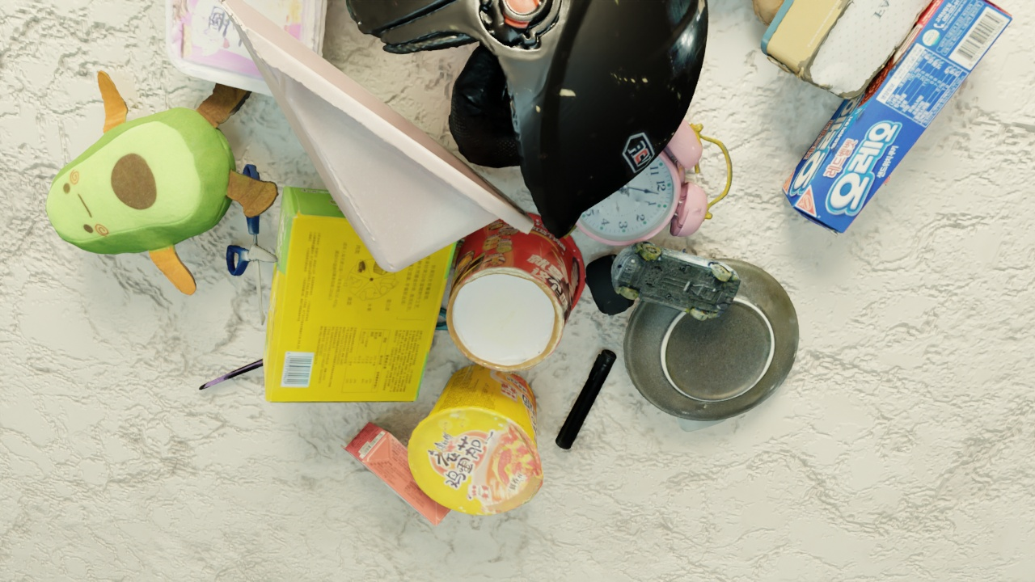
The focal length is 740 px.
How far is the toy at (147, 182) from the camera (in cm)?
70.8
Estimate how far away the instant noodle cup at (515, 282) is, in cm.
71.6
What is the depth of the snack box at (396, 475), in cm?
84.9
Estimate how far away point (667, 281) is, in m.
0.667
